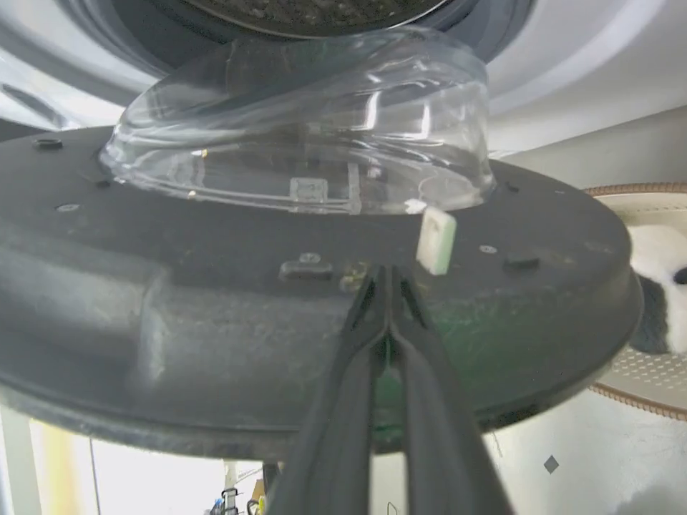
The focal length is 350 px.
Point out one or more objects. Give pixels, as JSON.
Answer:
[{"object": "washing machine door", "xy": [137, 322]}]

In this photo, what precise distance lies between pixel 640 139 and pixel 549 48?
265 mm

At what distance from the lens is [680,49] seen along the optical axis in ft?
0.898

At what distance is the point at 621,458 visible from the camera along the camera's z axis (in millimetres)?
491

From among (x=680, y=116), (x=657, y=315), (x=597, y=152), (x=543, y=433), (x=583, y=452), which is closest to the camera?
(x=657, y=315)

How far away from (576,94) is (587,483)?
647 mm

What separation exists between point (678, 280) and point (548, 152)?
1.134ft

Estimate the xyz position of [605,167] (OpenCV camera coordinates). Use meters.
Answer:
(0.382, -0.133, 0.481)

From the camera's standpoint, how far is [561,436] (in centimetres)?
61.3

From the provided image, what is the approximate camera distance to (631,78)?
322 millimetres

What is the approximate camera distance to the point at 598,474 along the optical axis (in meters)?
0.533

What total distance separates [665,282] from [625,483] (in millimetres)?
407

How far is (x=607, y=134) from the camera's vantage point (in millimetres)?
476

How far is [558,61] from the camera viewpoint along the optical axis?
0.296m

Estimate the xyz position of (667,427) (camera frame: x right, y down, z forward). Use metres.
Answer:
(0.452, 0.237, 0.421)

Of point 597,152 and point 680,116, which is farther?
point 597,152

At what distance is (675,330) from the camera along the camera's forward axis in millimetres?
310

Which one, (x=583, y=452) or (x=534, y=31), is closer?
(x=534, y=31)
